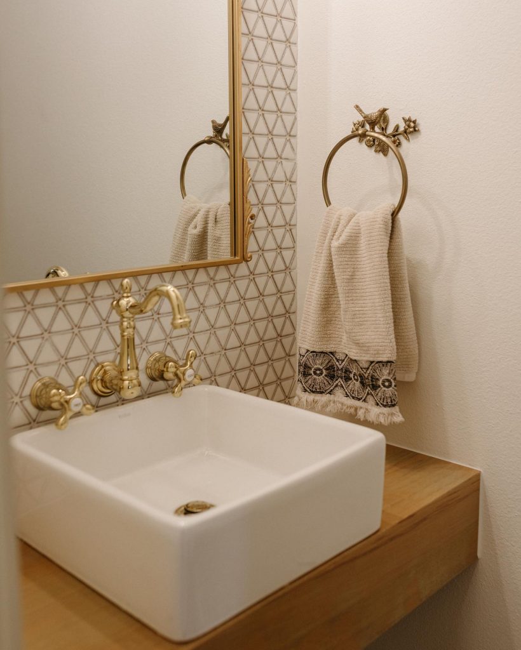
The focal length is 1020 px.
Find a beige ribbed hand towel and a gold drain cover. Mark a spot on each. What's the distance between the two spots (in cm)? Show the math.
Beige ribbed hand towel: pixel (358, 318), depth ≈ 174.4 cm
Gold drain cover: pixel (193, 508), depth ≈ 155.0 cm
Gap in the image plane ≈ 39.5 cm
Depth gap = 174.4 − 155.0 = 19.4 cm
Distance = √(gap in the image plane² + depth gap²) = √(39.5² + 19.4²) = 44.0 cm
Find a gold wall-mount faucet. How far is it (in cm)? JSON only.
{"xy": [128, 355], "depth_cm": 164.1}
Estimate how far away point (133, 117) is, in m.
1.68
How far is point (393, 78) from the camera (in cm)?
177.5
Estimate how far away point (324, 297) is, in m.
1.80
